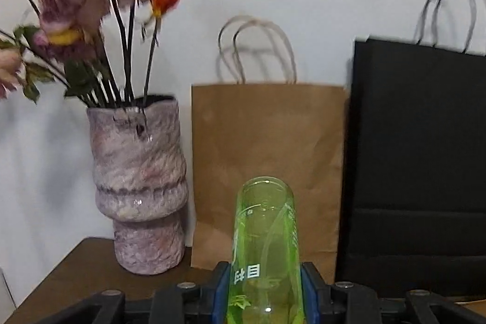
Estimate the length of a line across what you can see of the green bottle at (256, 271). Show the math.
True size ≈ 2.9 cm
Opposite edges: (230, 271), (300, 271)
Size in pixels = 300 − 230 = 70 px
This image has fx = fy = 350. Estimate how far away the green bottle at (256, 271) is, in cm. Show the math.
Distance from the camera = focal length × true size ÷ size in pixels = 350 × 2.9 ÷ 70 = 14.5 cm
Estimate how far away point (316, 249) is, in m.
0.453
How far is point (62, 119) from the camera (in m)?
0.522
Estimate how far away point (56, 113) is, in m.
0.519
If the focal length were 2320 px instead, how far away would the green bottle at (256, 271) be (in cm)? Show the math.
Distance from the camera = focal length × true size ÷ size in pixels = 2320 × 2.9 ÷ 70 = 96.1 cm
